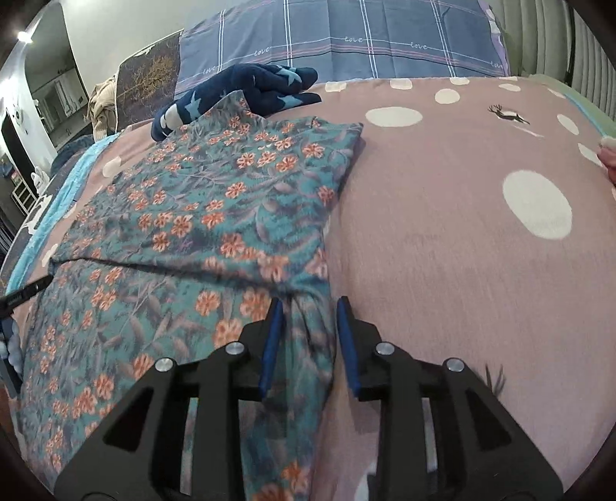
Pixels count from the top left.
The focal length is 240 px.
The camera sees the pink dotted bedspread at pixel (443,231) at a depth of 126 mm.
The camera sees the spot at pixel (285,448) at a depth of 71 mm.
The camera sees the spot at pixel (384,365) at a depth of 71 mm.
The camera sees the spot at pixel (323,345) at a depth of 97 mm.
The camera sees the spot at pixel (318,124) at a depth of 221 mm.
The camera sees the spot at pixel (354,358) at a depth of 76 mm.
